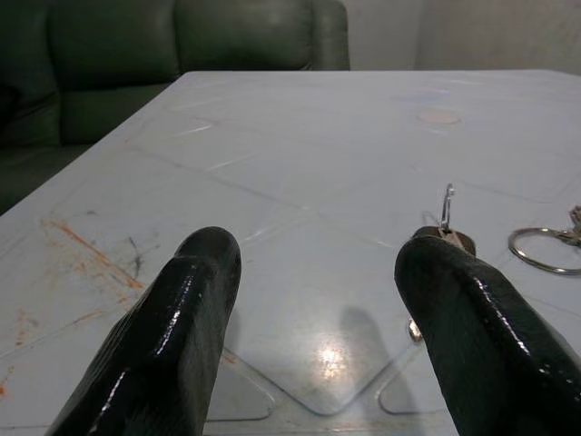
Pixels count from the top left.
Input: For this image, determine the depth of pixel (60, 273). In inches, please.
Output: 8.5 in
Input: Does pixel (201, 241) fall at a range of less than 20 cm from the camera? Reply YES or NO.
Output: YES
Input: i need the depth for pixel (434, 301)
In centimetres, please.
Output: 8.5 cm
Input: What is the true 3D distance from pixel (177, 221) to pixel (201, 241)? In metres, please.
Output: 0.183 m
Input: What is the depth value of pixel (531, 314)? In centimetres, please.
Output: 6.4 cm
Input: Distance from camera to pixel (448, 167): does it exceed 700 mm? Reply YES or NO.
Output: NO
